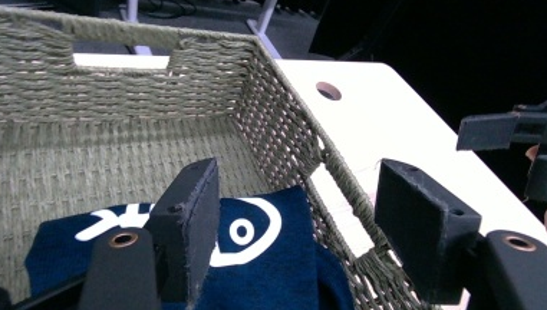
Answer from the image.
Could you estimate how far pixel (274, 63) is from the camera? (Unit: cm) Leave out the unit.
30.6
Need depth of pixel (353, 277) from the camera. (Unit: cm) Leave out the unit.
24.4
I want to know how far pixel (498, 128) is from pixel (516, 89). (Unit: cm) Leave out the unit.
135.5
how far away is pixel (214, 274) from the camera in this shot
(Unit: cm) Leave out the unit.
21.4
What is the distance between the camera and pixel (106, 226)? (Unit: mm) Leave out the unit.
214
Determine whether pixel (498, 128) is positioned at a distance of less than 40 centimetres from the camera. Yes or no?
yes
